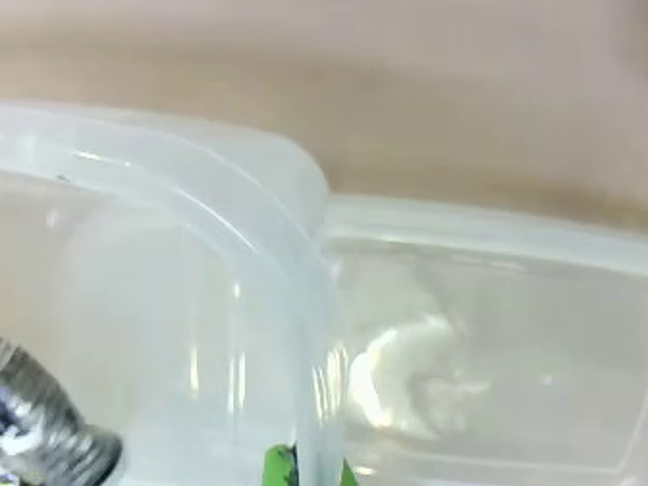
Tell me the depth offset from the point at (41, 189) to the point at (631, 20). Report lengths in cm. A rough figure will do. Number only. -5
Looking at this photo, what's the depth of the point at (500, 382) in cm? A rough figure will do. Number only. 36
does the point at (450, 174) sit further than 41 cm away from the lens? no
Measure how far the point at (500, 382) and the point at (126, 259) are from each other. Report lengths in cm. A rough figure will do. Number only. 20
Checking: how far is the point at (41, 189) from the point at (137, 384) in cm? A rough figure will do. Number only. 12
